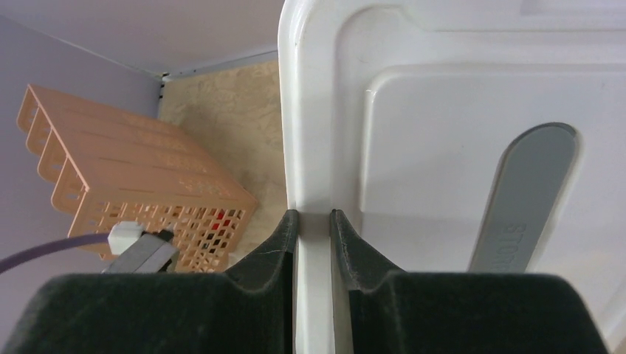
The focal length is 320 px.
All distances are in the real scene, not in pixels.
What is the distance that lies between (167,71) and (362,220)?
80.6 cm

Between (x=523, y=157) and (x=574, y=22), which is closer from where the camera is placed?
(x=574, y=22)

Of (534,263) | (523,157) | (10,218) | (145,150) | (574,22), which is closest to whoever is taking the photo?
(574,22)

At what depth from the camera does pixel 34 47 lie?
0.647 metres

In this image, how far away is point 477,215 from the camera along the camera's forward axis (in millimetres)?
165

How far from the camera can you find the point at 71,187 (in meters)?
0.418

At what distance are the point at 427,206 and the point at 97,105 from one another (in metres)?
0.651

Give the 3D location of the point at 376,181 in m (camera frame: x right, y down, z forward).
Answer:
(0.027, 0.000, 0.154)

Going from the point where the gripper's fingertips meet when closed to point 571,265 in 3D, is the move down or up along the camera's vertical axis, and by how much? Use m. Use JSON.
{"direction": "down", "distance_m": 0.032}

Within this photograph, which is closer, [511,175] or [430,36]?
[430,36]

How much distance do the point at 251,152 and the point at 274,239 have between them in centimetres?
52.2

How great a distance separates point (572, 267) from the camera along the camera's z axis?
0.591 feet

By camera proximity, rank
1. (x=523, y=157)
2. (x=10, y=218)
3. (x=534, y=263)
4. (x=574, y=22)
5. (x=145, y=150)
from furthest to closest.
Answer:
(x=10, y=218) > (x=145, y=150) > (x=534, y=263) > (x=523, y=157) > (x=574, y=22)

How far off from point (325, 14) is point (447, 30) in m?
0.049

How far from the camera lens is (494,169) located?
0.510ft

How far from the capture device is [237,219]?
0.568 metres

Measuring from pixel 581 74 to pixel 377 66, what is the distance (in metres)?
0.089

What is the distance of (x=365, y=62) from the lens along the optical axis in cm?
12.7

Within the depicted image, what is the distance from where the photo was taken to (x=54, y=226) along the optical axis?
69.2 centimetres

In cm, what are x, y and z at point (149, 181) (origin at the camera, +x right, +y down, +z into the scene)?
(-23.5, -0.2, 44.1)

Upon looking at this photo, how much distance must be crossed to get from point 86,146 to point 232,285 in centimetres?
50.0

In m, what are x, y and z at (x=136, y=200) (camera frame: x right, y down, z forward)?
(-0.232, 0.023, 0.404)

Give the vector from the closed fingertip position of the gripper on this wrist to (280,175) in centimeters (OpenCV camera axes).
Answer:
(-6.5, -2.8, 41.3)

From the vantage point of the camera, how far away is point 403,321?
3.3cm

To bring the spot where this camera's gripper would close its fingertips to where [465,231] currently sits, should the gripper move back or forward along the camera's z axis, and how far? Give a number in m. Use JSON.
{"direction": "forward", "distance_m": 0.020}

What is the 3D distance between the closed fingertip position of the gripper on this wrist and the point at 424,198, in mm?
56

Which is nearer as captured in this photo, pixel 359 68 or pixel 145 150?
pixel 359 68
